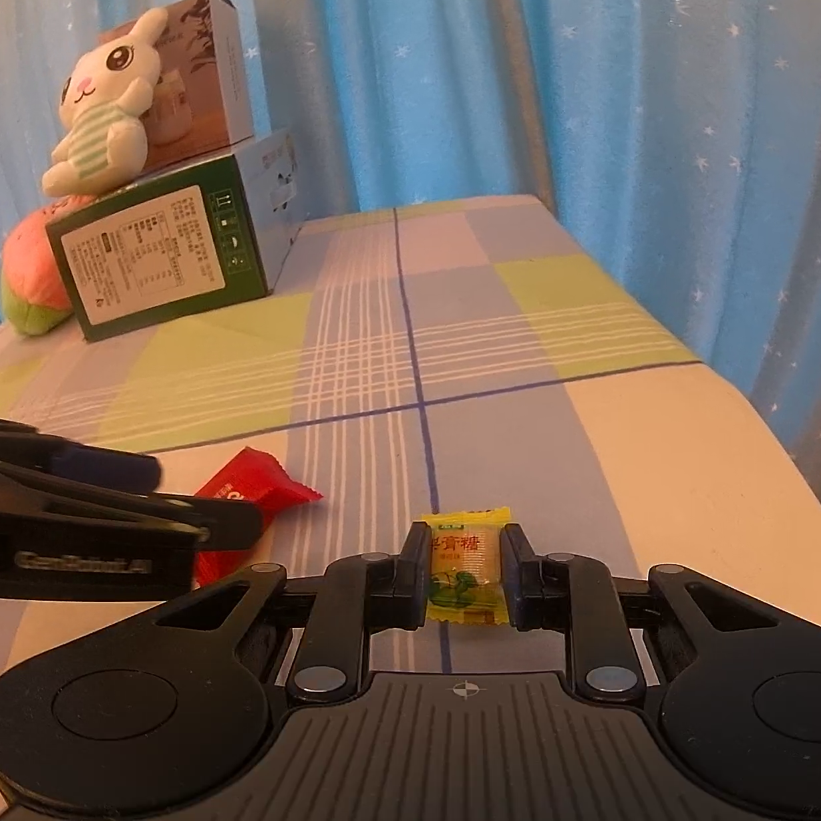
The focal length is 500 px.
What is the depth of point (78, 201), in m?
0.326
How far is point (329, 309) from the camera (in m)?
0.359
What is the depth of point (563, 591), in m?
0.095
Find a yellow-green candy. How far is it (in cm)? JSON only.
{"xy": [467, 572], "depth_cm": 13.5}
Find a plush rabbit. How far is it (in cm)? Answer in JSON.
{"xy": [104, 110], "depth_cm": 28.8}
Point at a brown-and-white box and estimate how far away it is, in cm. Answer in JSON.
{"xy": [201, 83], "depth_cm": 36.8}
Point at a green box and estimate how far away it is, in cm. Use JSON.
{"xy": [167, 253], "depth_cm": 34.8}
